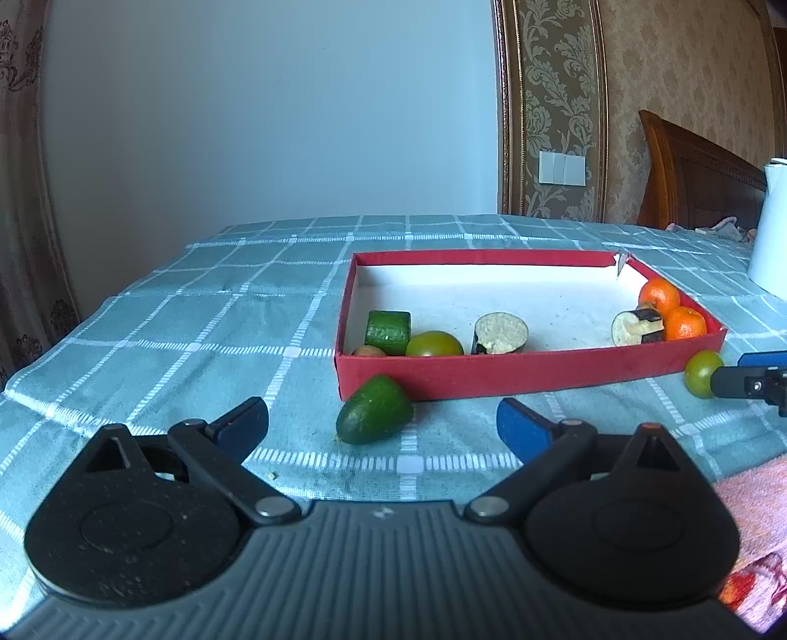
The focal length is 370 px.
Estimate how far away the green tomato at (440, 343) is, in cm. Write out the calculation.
Real span ≈ 3.2 cm
Edges: (408, 343), (460, 343)
Span in pixels = 460 - 408 = 52 px
Depth = focal length · real span / span in pixels = 370 · 3.2 / 52 = 22.8 cm
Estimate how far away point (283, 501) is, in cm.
6.3
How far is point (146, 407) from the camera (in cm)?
20.5
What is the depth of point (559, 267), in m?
0.368
